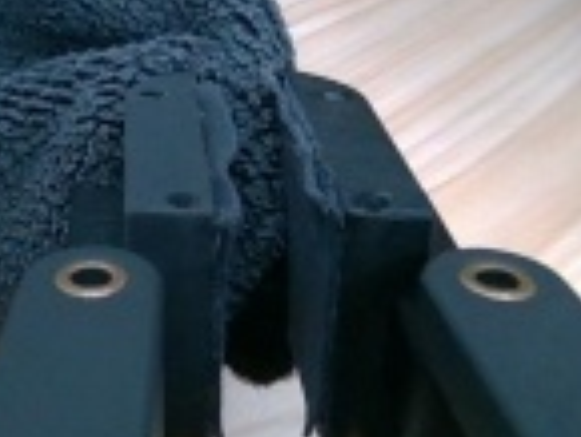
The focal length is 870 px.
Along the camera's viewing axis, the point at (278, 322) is 100 millimetres out.
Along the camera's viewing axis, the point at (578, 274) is 168 millimetres out.
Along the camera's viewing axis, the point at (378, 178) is 85 millimetres out.
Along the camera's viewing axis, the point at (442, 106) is 181 millimetres out.
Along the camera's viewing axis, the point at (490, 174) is 175 millimetres out.
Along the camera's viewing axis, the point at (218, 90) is 102 millimetres out.
